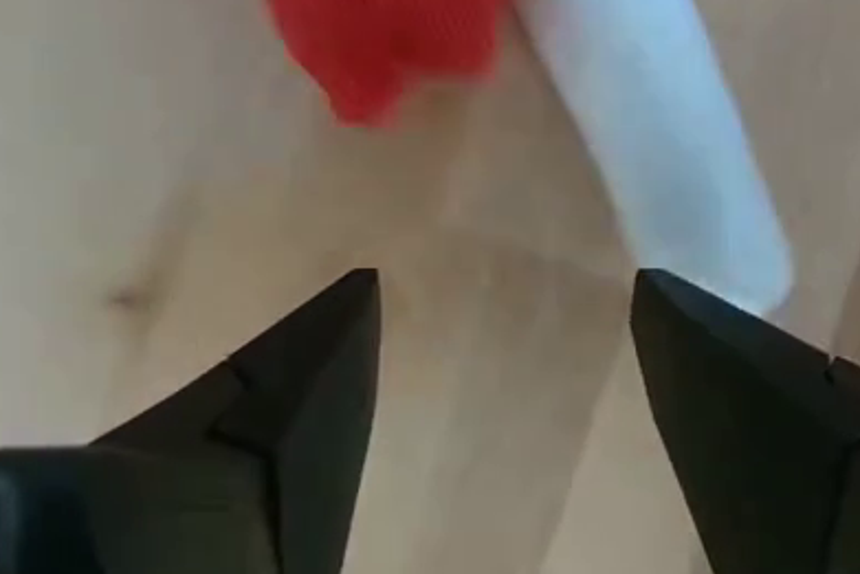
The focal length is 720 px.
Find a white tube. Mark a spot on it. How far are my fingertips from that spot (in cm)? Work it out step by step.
Where the fingertips would meet: at (527, 313), depth: about 10.9 cm
White tube: at (669, 91), depth: about 13.0 cm
Ahead = object depth - fingertip depth = 13.0 - 10.9 = 2.1 cm
Right of the fingertips: about 2.8 cm
Down from the fingertips: about -3.7 cm
Total distance = sqrt(ahead^2 + right^2 + down^2) = sqrt(2.1^2 + 2.8^2 + (-3.7)^2) = 5.1 cm
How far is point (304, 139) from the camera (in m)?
0.128
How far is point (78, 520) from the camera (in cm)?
3.5
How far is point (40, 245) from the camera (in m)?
0.125
